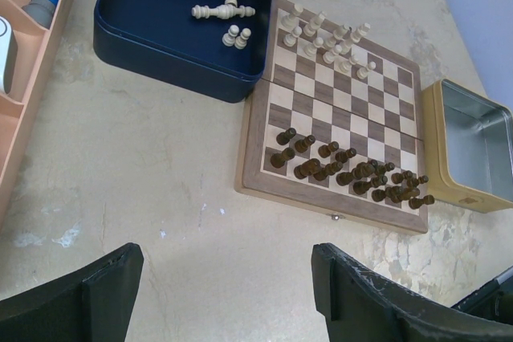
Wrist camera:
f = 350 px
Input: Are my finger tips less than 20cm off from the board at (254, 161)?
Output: nope
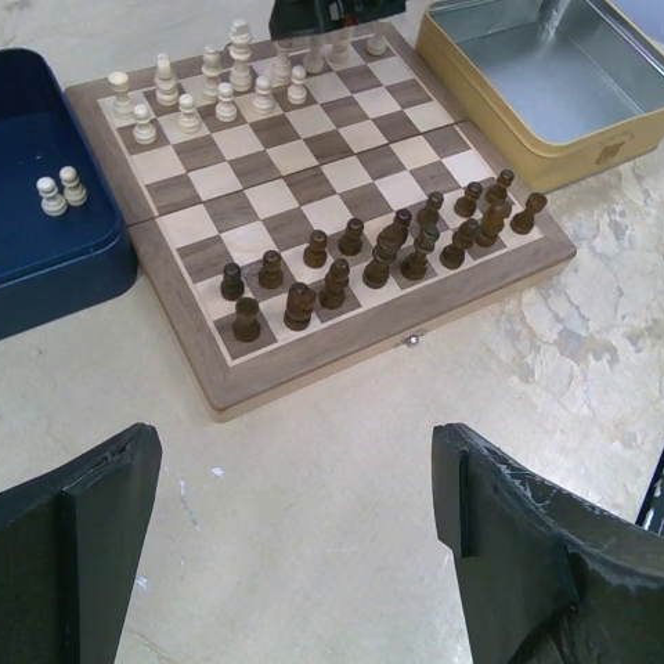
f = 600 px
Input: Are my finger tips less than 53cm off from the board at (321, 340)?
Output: yep
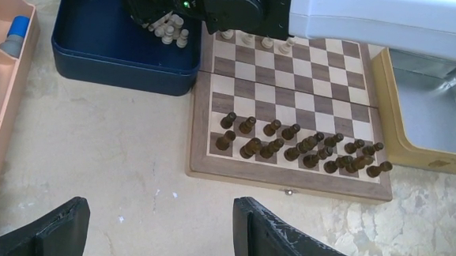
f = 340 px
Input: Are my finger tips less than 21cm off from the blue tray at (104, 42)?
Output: nope
